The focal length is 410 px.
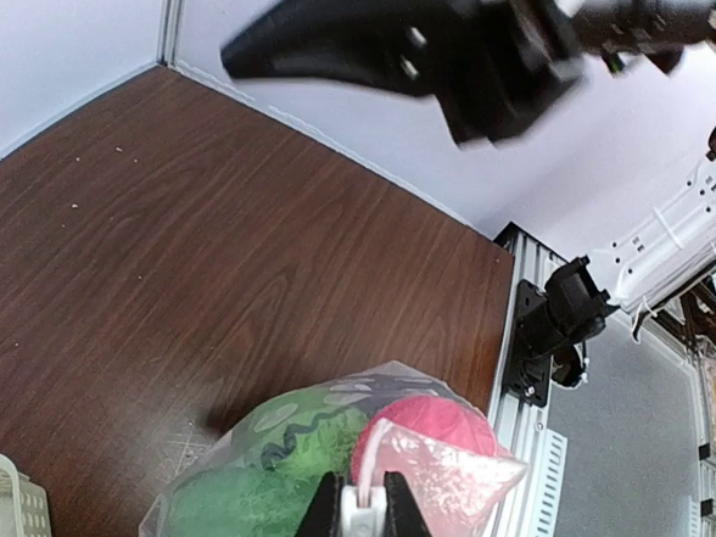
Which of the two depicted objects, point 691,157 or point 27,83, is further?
point 691,157

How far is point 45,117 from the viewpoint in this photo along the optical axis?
18.14 inches

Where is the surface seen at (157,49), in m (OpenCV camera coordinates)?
(-0.371, -0.409, 0.627)

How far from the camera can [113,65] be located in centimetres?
54.6

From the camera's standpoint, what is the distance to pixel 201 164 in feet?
1.67

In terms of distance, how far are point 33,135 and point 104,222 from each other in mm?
219

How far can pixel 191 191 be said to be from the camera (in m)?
0.48

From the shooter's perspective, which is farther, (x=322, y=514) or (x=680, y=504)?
(x=680, y=504)

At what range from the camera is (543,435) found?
1.455 ft

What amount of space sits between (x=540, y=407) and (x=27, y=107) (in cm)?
80.7

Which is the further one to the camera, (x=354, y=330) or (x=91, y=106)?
(x=91, y=106)

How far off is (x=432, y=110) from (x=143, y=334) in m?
0.50

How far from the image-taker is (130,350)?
340 mm

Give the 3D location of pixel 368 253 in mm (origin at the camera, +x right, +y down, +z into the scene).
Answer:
(13, -19, 520)

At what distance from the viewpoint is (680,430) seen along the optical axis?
538mm

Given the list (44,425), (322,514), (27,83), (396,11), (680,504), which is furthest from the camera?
(680,504)

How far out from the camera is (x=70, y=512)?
23.6 cm

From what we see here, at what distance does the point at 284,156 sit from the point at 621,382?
0.63 metres

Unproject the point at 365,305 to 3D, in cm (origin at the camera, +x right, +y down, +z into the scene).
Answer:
(0.9, 4.2, 47.1)

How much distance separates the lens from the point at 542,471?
0.41m

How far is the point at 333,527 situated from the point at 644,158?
651mm

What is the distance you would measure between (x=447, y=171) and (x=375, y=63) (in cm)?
53.8

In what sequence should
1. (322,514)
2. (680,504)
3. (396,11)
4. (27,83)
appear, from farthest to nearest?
(680,504) > (27,83) > (396,11) > (322,514)
